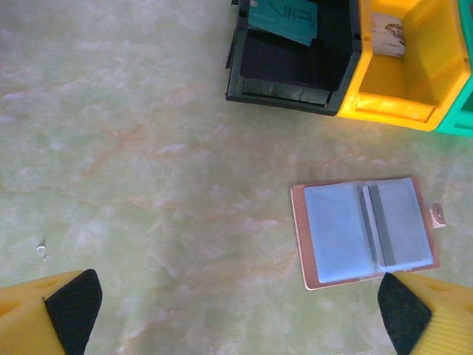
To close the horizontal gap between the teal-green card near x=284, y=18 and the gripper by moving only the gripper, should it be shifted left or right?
Right
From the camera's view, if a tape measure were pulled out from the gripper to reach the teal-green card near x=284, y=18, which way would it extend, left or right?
Right
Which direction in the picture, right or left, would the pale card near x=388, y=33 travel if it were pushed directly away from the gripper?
Right
